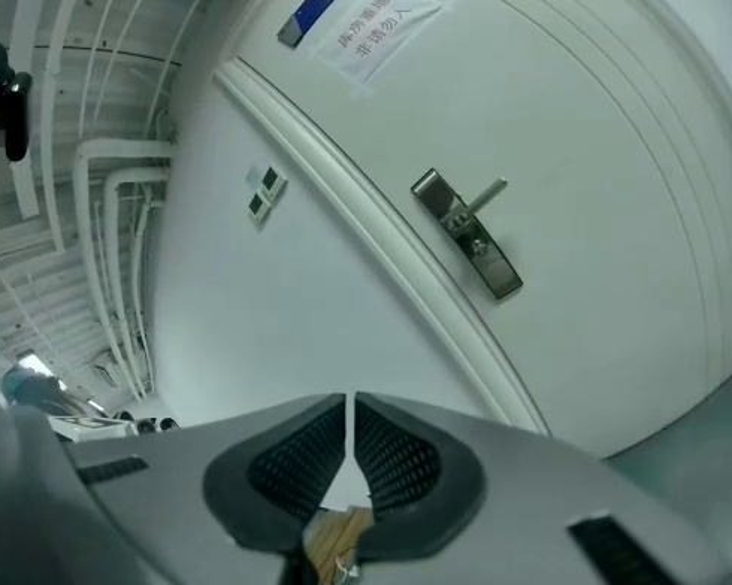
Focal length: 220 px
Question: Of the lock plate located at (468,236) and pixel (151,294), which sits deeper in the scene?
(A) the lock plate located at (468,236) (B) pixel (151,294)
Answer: B

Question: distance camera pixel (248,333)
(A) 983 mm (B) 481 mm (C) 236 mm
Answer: A

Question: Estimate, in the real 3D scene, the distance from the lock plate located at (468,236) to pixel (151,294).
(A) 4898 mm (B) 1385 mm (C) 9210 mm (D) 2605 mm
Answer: D

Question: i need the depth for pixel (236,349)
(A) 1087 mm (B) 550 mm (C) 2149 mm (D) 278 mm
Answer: A

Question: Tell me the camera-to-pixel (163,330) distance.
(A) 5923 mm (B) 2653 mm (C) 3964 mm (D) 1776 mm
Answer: D

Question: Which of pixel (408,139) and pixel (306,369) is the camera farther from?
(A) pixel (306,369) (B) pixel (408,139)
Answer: A

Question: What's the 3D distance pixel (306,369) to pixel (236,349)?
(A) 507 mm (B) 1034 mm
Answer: A

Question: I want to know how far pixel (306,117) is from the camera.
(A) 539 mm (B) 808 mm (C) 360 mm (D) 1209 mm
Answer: A

